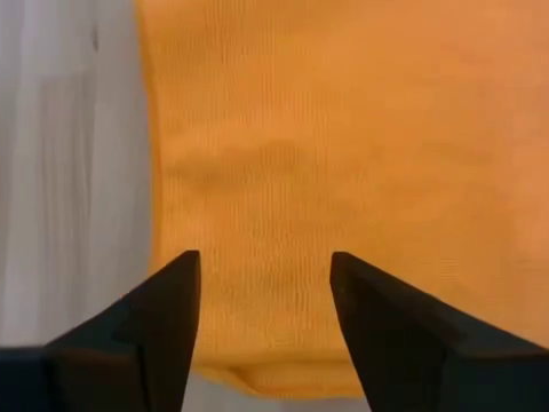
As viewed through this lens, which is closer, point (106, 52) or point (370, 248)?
point (370, 248)

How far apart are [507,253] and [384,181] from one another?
0.189ft

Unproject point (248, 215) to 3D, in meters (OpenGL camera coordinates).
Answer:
(-0.012, -0.004, -0.162)

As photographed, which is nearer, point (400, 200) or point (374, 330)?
point (374, 330)

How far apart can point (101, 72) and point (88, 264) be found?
103 millimetres

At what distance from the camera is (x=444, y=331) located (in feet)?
0.217

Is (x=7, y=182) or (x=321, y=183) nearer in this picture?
(x=321, y=183)

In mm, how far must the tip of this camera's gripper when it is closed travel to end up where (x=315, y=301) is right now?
55

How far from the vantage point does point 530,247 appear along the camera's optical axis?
0.535 ft

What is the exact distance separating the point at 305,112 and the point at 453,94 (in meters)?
0.065

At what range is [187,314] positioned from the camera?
0.083m

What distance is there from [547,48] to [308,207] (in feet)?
0.415

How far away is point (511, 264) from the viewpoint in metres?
0.162

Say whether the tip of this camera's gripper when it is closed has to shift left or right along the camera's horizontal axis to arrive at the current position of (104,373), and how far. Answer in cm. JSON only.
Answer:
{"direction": "left", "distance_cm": 2.0}

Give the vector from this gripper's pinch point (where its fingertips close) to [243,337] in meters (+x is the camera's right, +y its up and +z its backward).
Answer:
(-0.013, -0.036, -0.045)

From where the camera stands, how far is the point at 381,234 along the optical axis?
16.4cm

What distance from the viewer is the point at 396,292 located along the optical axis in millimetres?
82

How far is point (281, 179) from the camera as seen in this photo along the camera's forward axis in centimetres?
16.3

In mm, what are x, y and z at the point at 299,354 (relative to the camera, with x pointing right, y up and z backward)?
(10, -61, -154)

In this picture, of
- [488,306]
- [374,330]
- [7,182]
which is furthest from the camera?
[7,182]

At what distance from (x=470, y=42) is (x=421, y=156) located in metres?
0.057

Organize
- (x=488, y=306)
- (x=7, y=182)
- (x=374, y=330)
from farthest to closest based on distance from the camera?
(x=7, y=182)
(x=488, y=306)
(x=374, y=330)

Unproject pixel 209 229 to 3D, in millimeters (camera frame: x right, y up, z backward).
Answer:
(-29, -10, -163)

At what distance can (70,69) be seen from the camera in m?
0.195

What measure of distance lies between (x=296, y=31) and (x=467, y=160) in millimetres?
96

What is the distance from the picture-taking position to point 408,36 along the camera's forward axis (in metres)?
0.174

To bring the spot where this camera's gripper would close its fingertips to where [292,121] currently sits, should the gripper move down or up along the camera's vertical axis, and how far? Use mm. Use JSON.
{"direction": "up", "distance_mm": 56}
